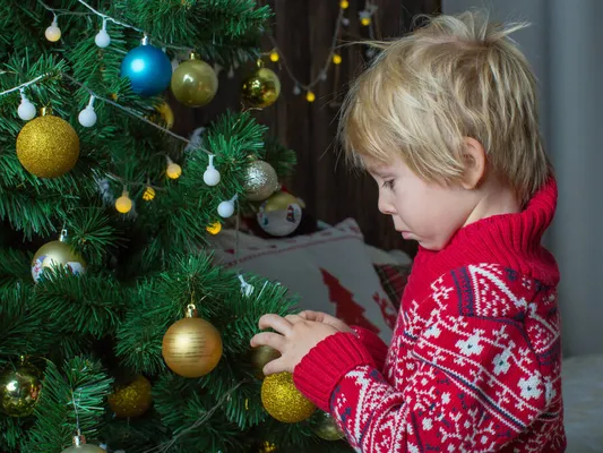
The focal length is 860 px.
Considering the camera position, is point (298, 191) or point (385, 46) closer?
point (385, 46)

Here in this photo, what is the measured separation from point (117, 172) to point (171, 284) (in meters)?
0.34

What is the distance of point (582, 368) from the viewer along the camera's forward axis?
196 cm

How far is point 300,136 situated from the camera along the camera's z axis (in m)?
2.30

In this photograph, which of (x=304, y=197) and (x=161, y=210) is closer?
(x=161, y=210)

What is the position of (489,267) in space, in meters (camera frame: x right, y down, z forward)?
(0.18, 0.04, 0.83)

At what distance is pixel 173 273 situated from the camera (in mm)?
1055

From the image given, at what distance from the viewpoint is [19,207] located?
44.5 inches

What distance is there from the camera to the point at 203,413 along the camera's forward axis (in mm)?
1100

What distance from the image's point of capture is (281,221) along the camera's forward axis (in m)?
1.72

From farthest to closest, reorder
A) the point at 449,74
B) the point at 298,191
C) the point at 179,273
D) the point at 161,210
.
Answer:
the point at 298,191 → the point at 161,210 → the point at 179,273 → the point at 449,74

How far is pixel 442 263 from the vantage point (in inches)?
34.6

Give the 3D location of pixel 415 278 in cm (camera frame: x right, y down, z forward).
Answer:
(13, 6, 96)

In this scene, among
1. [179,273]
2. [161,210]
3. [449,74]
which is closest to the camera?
[449,74]

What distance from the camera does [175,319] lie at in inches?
40.8

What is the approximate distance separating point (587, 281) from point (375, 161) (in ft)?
5.60

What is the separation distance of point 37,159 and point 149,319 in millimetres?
230

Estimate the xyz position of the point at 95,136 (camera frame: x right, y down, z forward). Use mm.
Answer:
(-261, -114, 1093)

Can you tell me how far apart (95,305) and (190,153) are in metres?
0.25

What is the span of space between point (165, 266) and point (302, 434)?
31 centimetres

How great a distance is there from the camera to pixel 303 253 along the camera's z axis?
1.84 metres

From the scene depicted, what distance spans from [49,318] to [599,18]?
1877mm

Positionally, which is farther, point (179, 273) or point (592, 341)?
point (592, 341)
